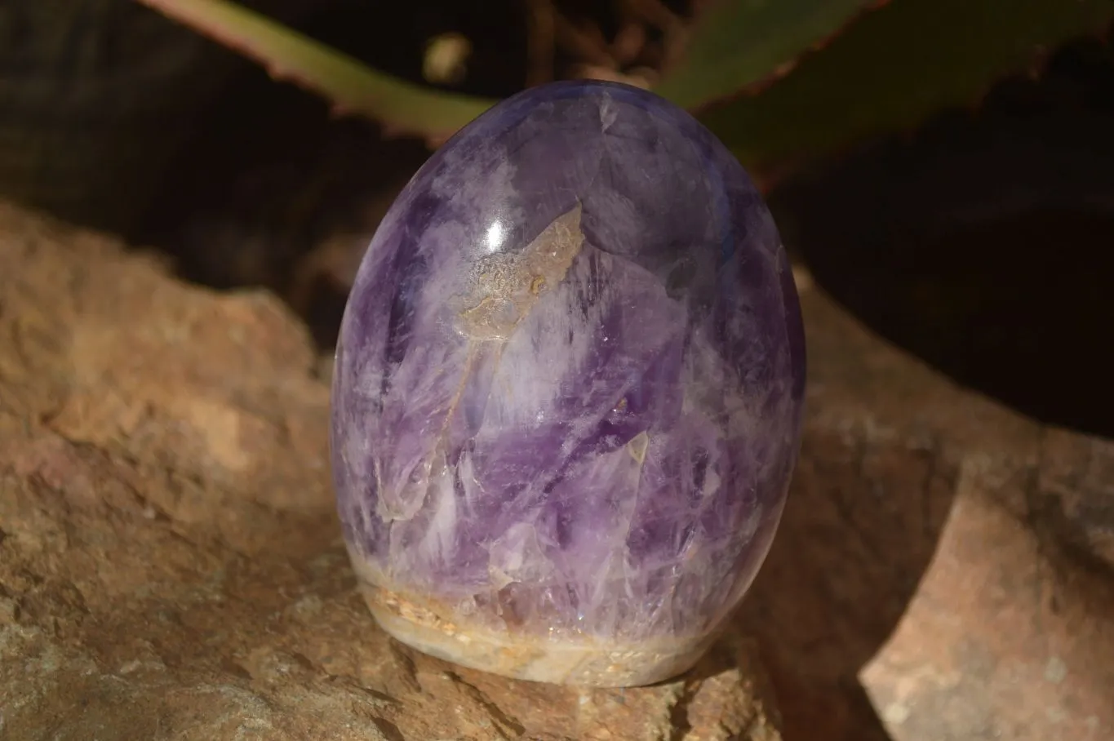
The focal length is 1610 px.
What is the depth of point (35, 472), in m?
0.260
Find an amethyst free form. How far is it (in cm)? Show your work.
Location: (568, 393)
Endpoints: (533, 679), (608, 86)
Apparent span = sqrt((608 - 533)^2 + (679 - 86)^2) = 598 px
Real span ≈ 8.4 cm
Distance from the camera = focal length * real span / apparent span = 1610 * 8.4 / 598 = 22.6 cm
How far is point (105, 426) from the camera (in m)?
0.282
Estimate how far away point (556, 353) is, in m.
0.220
